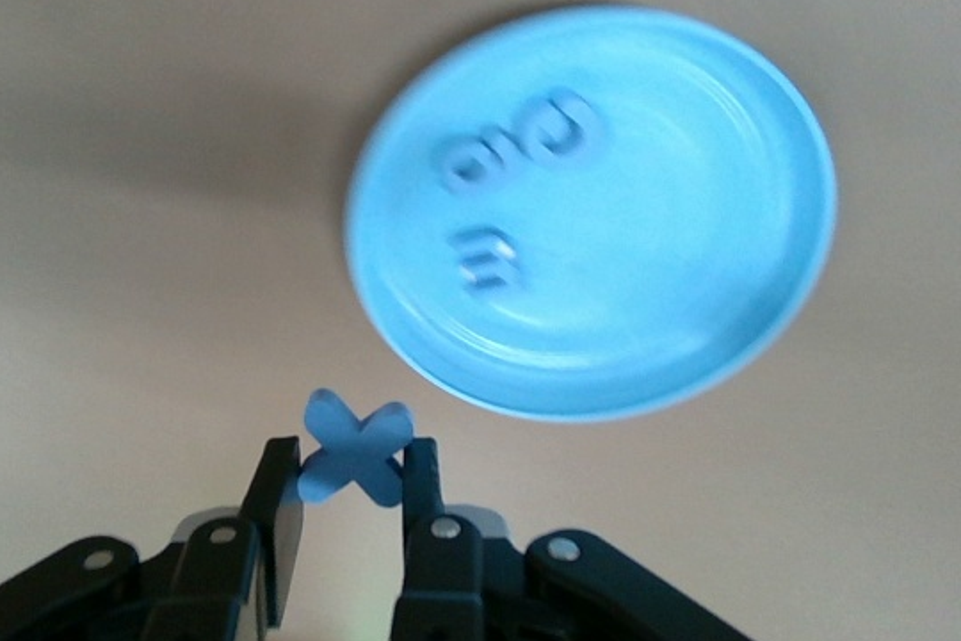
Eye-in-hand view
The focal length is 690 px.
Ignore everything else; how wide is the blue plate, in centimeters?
19.6 cm
